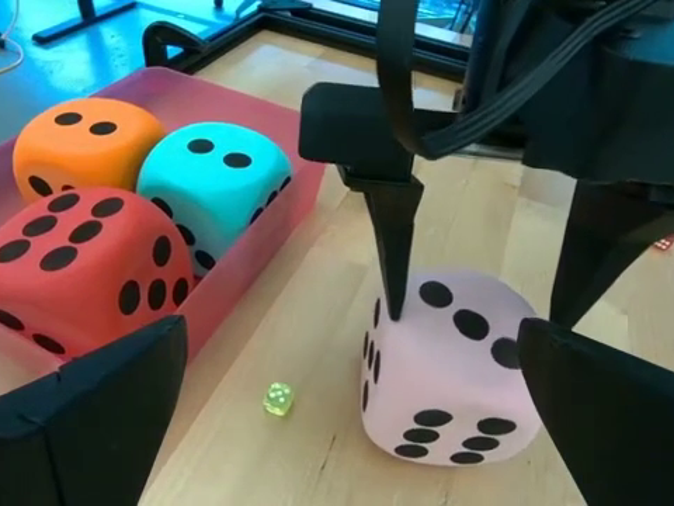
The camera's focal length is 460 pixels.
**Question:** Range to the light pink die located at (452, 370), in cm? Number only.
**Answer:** 20.3

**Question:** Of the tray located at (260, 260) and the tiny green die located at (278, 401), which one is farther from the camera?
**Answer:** tray

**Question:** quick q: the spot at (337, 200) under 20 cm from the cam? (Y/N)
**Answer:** N

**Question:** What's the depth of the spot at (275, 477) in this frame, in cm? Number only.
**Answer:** 23.4

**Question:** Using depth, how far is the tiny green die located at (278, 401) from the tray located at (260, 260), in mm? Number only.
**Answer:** 98

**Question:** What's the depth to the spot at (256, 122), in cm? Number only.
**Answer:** 35.9

